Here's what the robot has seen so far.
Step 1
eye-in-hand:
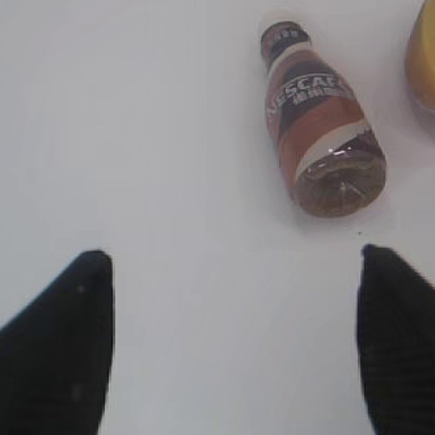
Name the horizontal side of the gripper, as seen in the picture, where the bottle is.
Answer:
Right.
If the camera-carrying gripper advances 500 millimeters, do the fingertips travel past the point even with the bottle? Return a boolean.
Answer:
True
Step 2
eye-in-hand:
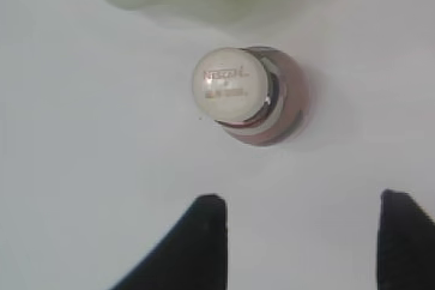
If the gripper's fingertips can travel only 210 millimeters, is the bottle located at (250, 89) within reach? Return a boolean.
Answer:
True
